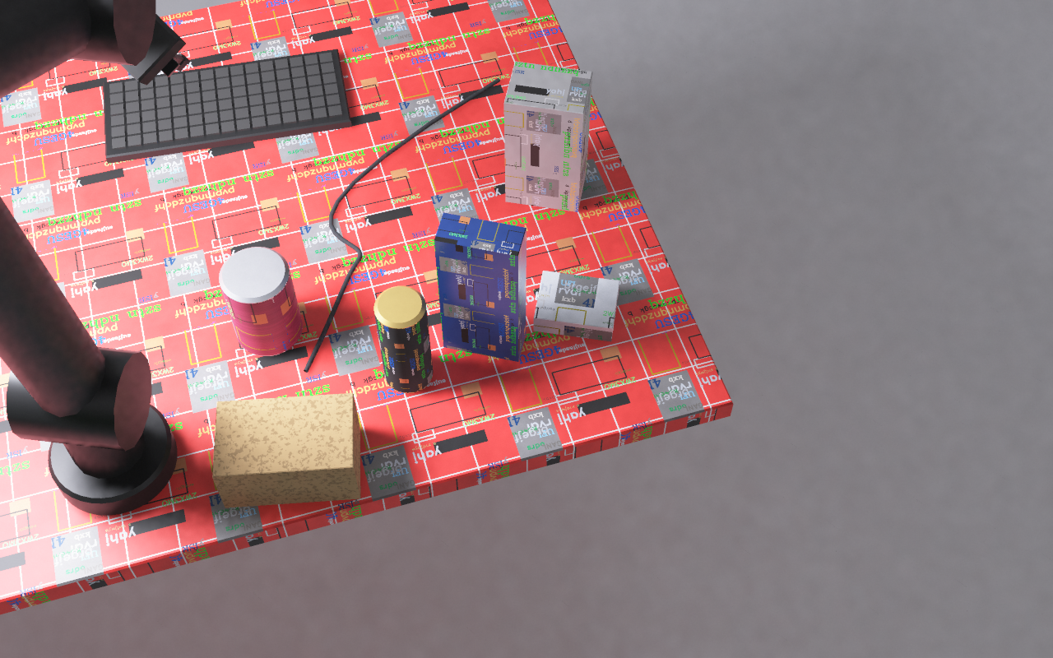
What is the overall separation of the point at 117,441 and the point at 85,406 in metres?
0.044

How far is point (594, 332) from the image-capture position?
4.782 feet

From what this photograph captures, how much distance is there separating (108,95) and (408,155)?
1.286ft

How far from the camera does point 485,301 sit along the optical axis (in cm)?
136.9

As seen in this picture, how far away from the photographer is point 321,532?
7.747ft

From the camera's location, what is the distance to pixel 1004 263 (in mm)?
2704

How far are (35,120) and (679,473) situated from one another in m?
1.303

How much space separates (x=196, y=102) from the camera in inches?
64.82

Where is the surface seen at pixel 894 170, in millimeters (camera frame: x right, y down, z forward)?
(797, -343, 2843)

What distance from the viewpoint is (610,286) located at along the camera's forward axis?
1477 mm

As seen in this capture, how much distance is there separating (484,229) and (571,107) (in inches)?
8.28

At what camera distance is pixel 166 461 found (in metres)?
1.347

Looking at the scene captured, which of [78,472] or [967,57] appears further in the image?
[967,57]

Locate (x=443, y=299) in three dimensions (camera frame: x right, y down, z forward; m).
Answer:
(-0.087, -0.031, 1.384)

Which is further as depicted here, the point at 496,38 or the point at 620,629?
the point at 620,629

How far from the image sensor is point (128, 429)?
125.8cm

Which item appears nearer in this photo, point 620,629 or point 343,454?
point 343,454
